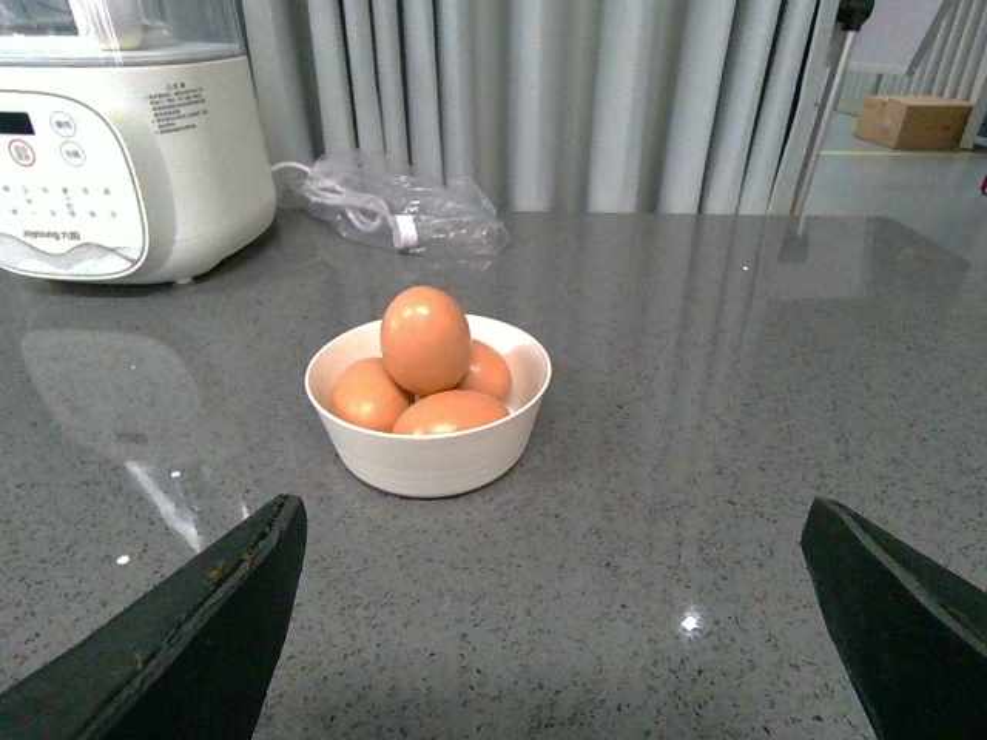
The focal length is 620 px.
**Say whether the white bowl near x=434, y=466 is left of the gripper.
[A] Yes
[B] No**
[A]

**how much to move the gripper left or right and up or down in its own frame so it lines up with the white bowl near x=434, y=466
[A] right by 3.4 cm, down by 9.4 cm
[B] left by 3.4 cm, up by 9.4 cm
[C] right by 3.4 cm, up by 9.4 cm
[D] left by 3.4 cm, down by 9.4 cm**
[D]

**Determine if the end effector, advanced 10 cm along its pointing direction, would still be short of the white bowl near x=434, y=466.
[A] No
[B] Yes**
[B]

